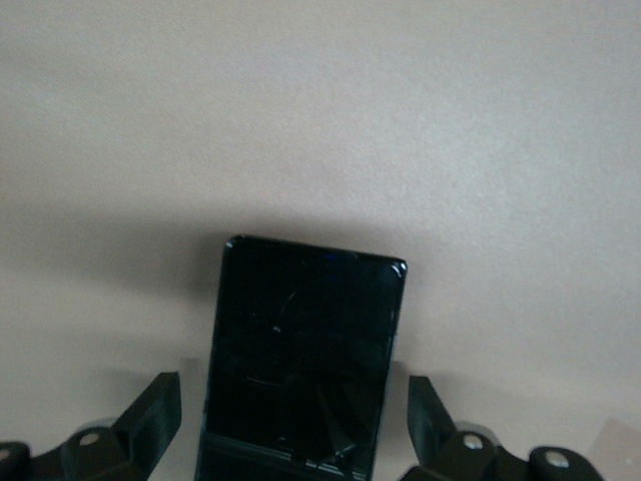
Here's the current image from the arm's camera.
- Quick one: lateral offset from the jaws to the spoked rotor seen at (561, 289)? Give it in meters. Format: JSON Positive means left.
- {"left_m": null}
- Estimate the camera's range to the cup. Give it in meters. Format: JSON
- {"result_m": null}
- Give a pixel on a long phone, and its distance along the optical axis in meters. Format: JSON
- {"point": [300, 360], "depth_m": 0.153}
